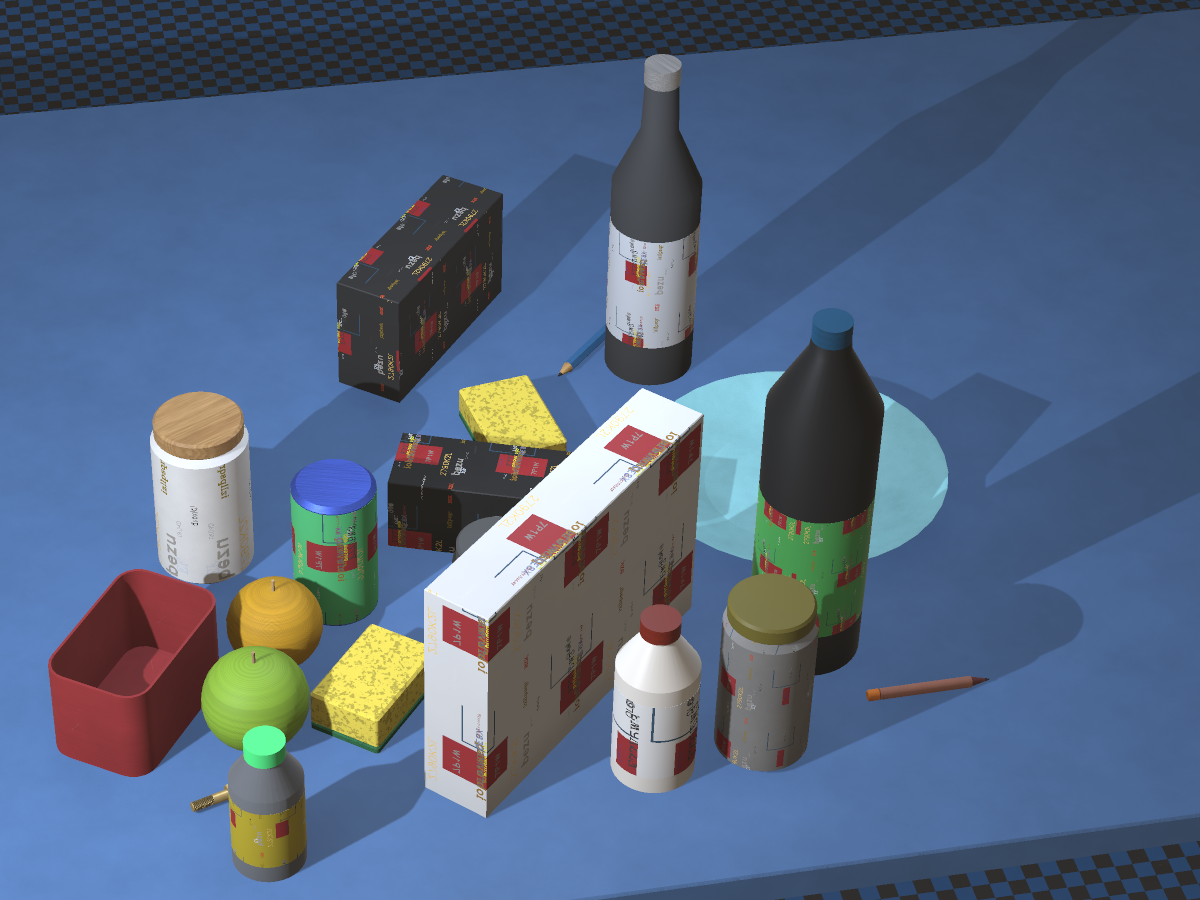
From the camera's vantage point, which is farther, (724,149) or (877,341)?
(724,149)

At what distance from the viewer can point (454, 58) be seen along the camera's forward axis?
433.4 cm

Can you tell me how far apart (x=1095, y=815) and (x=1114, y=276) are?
68.9 centimetres

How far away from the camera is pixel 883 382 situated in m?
2.768

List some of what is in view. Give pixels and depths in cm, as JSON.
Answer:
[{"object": "box", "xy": [557, 599], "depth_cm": 230.9}, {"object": "can", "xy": [336, 538], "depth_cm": 244.2}]

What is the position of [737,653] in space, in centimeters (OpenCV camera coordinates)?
(10.0, 14.8, 232.4)

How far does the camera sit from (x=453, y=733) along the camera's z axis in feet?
7.594

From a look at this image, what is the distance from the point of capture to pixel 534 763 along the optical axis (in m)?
2.385

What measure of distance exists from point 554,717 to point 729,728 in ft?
0.429

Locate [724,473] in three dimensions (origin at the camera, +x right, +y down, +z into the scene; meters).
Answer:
(0.103, 0.020, 2.658)

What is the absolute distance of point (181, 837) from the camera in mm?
2323

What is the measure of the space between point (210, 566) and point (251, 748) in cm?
31.5

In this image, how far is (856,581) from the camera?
7.991 ft

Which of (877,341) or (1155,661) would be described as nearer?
(1155,661)

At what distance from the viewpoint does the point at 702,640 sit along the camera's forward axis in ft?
8.216

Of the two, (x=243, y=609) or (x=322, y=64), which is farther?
(x=322, y=64)

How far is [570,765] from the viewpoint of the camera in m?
2.393

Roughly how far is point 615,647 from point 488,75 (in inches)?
34.43
